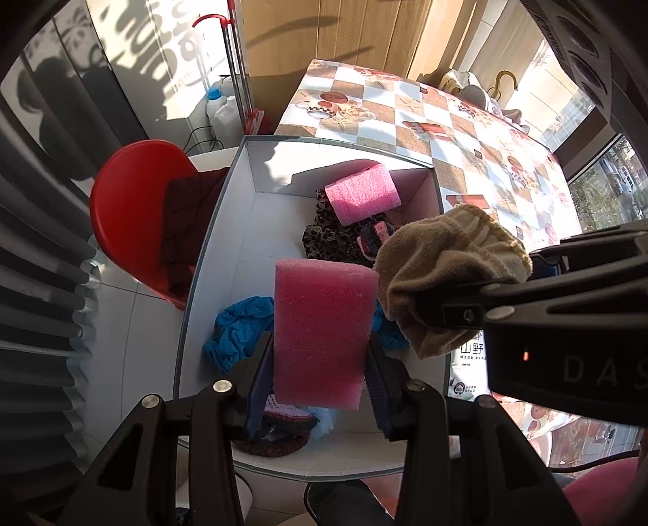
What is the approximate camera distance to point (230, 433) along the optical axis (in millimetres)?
63

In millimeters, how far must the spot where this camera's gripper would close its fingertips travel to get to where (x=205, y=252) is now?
114

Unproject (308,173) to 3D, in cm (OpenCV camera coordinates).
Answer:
(-1.1, -11.9, 27.0)

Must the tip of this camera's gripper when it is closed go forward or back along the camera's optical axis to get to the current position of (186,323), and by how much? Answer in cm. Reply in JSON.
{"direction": "forward", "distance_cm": 3.1}

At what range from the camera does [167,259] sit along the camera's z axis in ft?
1.726

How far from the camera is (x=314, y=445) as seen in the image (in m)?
0.194

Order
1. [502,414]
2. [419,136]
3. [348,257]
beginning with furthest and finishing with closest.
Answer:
1. [419,136]
2. [348,257]
3. [502,414]

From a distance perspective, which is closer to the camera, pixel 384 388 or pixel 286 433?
pixel 384 388

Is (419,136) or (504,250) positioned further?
(419,136)

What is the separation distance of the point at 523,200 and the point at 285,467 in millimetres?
574

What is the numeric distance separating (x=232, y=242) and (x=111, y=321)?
0.931 metres

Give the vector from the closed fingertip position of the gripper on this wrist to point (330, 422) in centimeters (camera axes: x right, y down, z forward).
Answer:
(1.1, 10.0, 7.0)

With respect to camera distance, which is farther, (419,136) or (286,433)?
(419,136)

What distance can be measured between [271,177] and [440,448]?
29.9cm

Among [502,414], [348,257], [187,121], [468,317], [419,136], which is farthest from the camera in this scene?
[187,121]

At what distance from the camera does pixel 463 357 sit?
7.95 inches

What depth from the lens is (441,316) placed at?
0.094 m

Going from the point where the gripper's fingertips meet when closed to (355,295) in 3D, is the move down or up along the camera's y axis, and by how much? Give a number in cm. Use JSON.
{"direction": "up", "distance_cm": 2.7}

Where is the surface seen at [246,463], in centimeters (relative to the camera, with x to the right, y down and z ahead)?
(-5.1, 13.3, 13.5)

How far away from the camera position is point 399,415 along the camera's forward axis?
68 millimetres

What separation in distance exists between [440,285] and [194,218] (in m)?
0.586

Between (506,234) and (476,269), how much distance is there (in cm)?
2.4

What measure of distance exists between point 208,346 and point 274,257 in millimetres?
128

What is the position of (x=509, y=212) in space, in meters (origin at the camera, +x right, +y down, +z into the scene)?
(0.346, -0.116, 0.342)

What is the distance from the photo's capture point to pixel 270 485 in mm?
613

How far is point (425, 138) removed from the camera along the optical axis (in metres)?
0.371

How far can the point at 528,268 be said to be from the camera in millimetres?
77
